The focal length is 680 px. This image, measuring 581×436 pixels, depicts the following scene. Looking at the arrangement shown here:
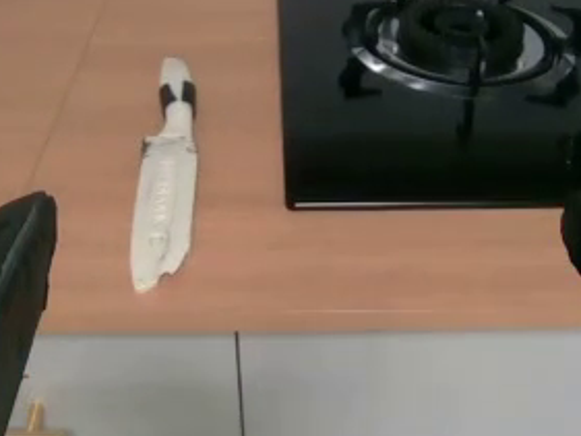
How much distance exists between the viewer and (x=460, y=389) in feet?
1.625

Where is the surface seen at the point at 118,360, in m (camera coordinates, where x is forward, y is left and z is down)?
(0.455, 0.117, 0.098)

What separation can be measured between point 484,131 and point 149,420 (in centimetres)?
35.4

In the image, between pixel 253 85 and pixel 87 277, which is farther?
pixel 253 85

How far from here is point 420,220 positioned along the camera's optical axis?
0.474 meters

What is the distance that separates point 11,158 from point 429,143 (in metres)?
0.326

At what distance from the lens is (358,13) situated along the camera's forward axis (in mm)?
684

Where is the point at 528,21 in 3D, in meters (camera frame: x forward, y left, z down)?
(0.679, -0.236, -0.196)

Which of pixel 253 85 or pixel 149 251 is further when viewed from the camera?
pixel 253 85

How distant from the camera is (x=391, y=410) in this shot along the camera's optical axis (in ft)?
1.718

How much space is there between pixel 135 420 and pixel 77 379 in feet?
0.255

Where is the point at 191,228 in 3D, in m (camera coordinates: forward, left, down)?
(0.458, 0.068, 0.007)

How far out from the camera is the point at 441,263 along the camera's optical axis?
1.464 feet

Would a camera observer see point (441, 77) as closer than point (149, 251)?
No

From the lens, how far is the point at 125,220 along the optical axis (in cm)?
46.6

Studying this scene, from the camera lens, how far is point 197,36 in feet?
2.157

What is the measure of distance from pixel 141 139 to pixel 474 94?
28.5 centimetres

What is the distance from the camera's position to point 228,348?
0.446 metres

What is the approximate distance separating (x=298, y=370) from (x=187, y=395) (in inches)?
3.56

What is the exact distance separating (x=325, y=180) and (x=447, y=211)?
0.294 ft

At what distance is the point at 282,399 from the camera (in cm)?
50.5
